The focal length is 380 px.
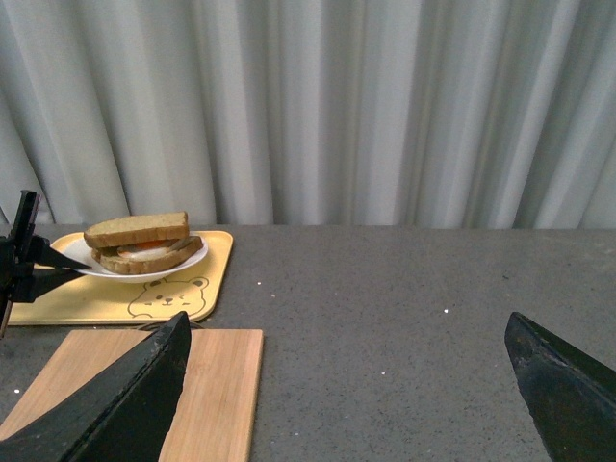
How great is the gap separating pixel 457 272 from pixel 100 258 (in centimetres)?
53.2

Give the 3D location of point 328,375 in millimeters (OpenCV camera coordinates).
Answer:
(22, 157, 427)

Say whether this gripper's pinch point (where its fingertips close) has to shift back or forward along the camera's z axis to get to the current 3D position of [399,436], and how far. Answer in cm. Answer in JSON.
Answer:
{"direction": "forward", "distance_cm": 26.5}

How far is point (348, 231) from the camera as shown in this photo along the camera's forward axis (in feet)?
2.36

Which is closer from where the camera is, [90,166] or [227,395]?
[227,395]

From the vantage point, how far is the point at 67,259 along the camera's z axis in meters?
0.50

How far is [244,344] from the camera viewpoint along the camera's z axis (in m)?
0.45

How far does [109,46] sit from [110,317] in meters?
0.41

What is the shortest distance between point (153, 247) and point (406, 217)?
18.55 inches

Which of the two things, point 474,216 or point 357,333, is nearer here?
point 357,333

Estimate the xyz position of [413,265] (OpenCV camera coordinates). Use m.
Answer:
(0.169, 0.048, 0.618)

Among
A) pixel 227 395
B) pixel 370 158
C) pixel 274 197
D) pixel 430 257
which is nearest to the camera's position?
pixel 227 395

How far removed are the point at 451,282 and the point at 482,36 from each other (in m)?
0.37

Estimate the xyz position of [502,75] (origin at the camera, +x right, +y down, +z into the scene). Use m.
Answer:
(0.319, -0.263, 0.624)

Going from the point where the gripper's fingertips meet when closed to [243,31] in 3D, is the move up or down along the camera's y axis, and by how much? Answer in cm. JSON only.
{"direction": "up", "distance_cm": 33.1}

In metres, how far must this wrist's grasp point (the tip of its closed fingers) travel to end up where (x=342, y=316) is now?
0.42

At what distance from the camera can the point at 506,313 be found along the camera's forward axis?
0.52 m

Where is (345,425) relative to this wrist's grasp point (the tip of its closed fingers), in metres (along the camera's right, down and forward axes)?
(0.028, 0.165, 0.275)

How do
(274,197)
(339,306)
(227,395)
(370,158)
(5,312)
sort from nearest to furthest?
(227,395) → (5,312) → (339,306) → (370,158) → (274,197)

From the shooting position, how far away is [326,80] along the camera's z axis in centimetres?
62.0

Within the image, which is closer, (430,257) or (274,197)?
(430,257)

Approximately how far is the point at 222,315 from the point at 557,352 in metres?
0.47

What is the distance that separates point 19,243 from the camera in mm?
423

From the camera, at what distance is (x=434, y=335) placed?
48.0cm

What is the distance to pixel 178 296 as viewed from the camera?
544 mm

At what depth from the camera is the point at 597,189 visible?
689mm

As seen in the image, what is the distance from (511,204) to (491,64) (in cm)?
26.1
